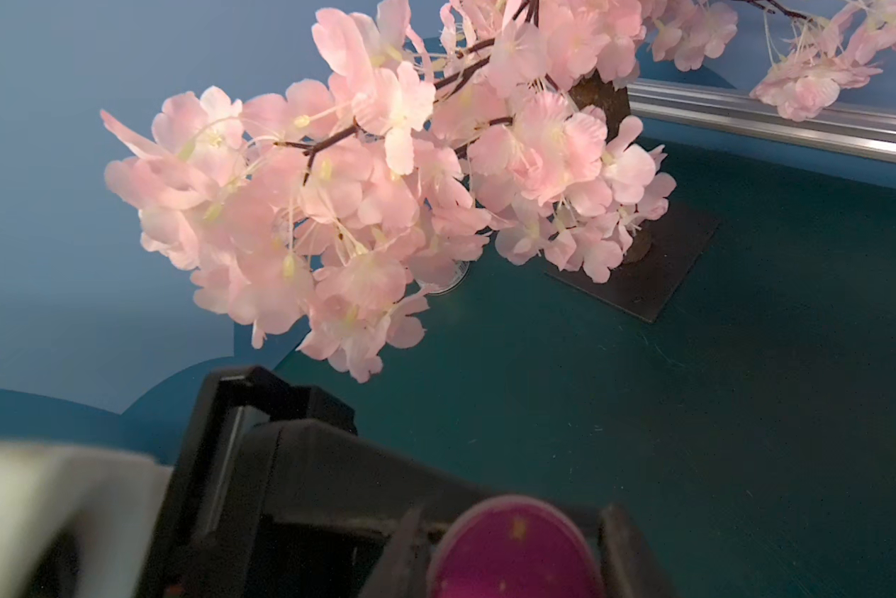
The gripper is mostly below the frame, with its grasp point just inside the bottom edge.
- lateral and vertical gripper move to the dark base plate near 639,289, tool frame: Right 136 millimetres, down 149 millimetres
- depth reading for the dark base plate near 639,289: 496 millimetres
